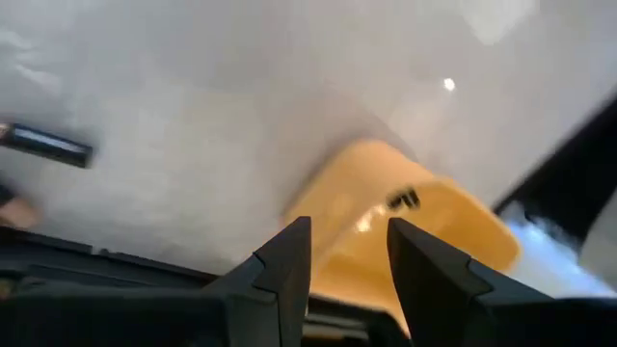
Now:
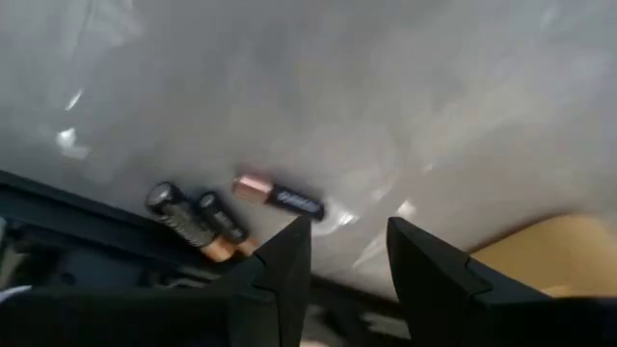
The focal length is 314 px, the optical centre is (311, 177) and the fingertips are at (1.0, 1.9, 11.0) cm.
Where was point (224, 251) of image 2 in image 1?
out of view
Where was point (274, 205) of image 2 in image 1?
[17, 147]
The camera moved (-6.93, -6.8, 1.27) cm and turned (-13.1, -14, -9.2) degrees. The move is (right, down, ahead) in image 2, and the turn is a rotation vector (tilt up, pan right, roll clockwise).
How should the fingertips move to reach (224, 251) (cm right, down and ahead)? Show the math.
Same point in image 1: out of view, so can't triangulate
Estimated depth ≈ 15.3 cm
Right of the camera = (x - centre x) * depth / focal length = (224 - 311) * 15.3 / 314 = -4.2 cm
Down from the camera = (y - centre y) * depth / focal length = (251 - 177) * 15.3 / 314 = 3.6 cm
Offset = (right, down, depth) - fingertips = (-4.2, 3.6, 15.3) - (1.0, 1.9, 11.0) = (-5.2, 1.7, 4.3) cm
Would closing now pinch that exact spot? no
